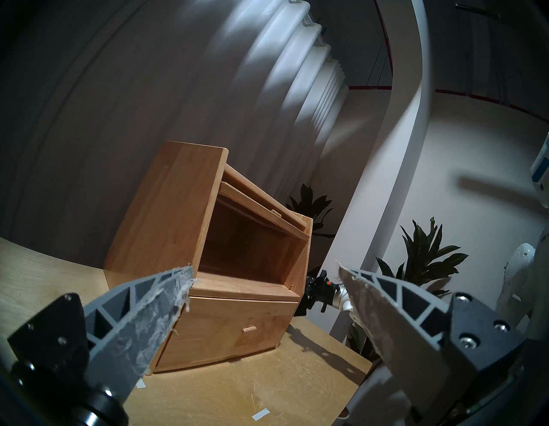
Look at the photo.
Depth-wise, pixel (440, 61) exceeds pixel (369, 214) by 0.67 m.
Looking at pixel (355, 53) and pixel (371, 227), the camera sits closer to pixel (371, 227).
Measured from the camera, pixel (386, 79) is 2.69 m away.
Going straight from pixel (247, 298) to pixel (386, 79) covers 3.53 m.
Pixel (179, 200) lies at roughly 0.38 m from the camera.
